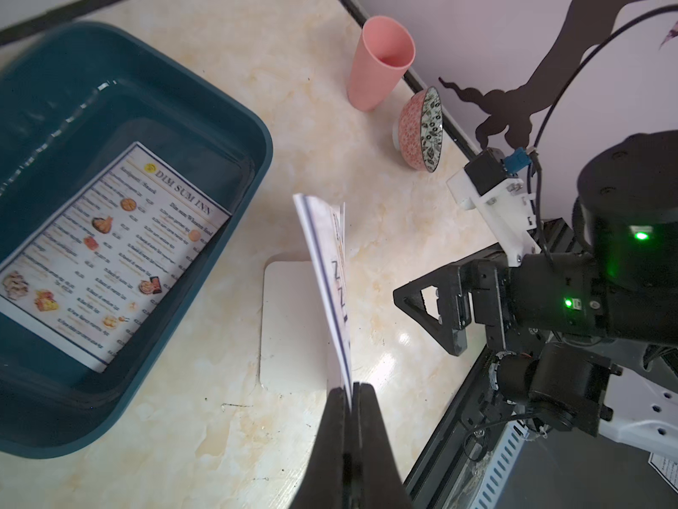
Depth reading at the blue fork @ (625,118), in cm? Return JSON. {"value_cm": null}
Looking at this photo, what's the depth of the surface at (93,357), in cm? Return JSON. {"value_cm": 30.9}
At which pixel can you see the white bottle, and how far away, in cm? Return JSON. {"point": null, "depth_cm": null}
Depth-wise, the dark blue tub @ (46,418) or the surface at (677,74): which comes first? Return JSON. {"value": "dark blue tub @ (46,418)"}
